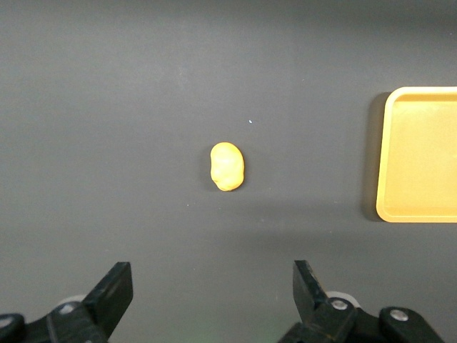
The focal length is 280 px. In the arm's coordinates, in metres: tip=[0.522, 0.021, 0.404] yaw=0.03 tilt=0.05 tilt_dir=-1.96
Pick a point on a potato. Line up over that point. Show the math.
Potato: at (227, 166)
Going straight down, the gripper lands at: (229, 181)
Offset right in the picture ≈ -0.004 m
Offset up in the picture ≈ 0.027 m
Picture right, in the arm's axes = (cos(yaw), sin(yaw)) = (cos(0.03), sin(0.03)) = (1.000, 0.030)
Picture up, in the arm's axes = (-sin(yaw), cos(yaw)) = (-0.030, 1.000)
Move = offset right × picture right + offset up × picture up = -0.004 × (1.000, 0.030) + 0.027 × (-0.030, 1.000) = (-0.005, 0.027) m
New position = tip + move = (0.522, 0.021) + (-0.005, 0.027) = (0.517, 0.048) m
Distance to move = √((-0.005)² + 0.027²) = 0.027 m
Lined up already (within 0.02 m)? 0.027 ≥ 0.02, so no
